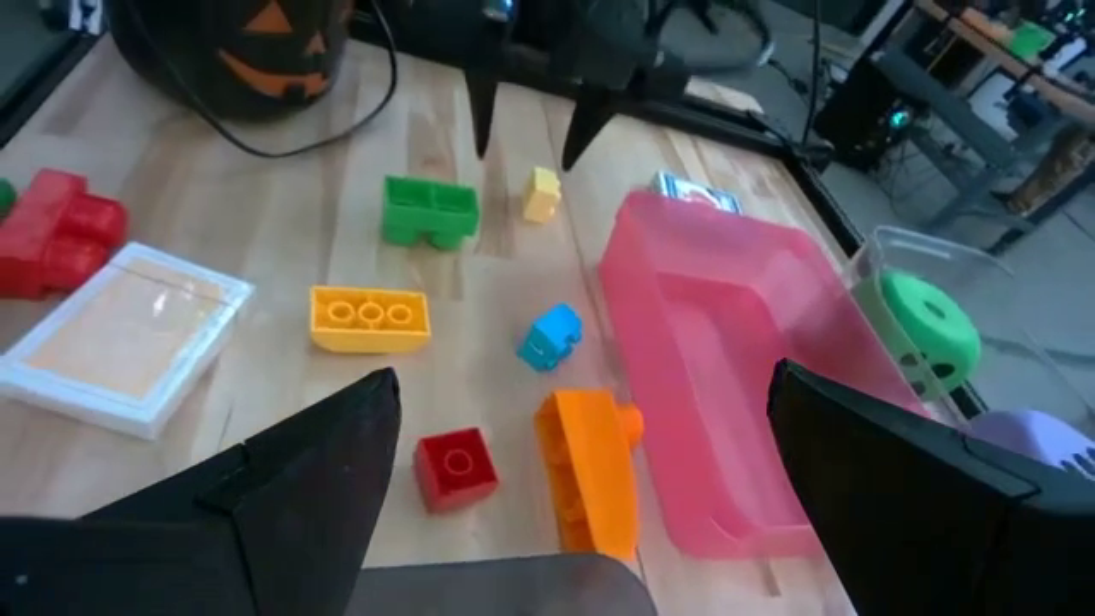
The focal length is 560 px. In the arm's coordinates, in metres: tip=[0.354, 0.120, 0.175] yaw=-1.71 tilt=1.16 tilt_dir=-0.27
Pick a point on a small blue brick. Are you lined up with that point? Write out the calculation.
Small blue brick: at (553, 336)
Going straight down, the gripper lands at: (479, 578)
Offset right in the picture ≈ 0.042 m
Offset up in the picture ≈ 0.158 m
Picture right, in the arm's axes = (cos(yaw), sin(yaw)) = (cos(-1.71), sin(-1.71)) = (-0.139, -0.990)
Picture up, in the arm's axes = (-sin(yaw), cos(yaw)) = (0.990, -0.139)
Move = offset right × picture right + offset up × picture up = 0.042 × (-0.139, -0.990) + 0.158 × (0.990, -0.139) = (0.151, -0.064) m
Goal = tip + move = (0.354, 0.120) + (0.151, -0.064) = (0.505, 0.056) m
Length of the move = √(0.151² + (-0.064)²) = 0.164 m
Lined up (within 0.02 m)? 0.164 ≥ 0.02, so no
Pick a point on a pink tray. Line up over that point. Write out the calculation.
Pink tray: at (728, 298)
Going straight down, the gripper lands at: (479, 578)
Offset right in the picture ≈ 0.215 m
Offset up in the picture ≈ 0.275 m
Picture right, in the arm's axes = (cos(yaw), sin(yaw)) = (cos(-1.71), sin(-1.71)) = (-0.139, -0.990)
Picture up, in the arm's axes = (-sin(yaw), cos(yaw)) = (0.990, -0.139)
Move = offset right × picture right + offset up × picture up = 0.215 × (-0.139, -0.990) + 0.275 × (0.990, -0.139) = (0.242, -0.251) m
Goal = tip + move = (0.354, 0.120) + (0.242, -0.251) = (0.596, -0.131) m
Length of the move = √(0.242² + (-0.251)²) = 0.349 m
Lined up before moving (within 0.02 m)? 0.349 ≥ 0.02, so no
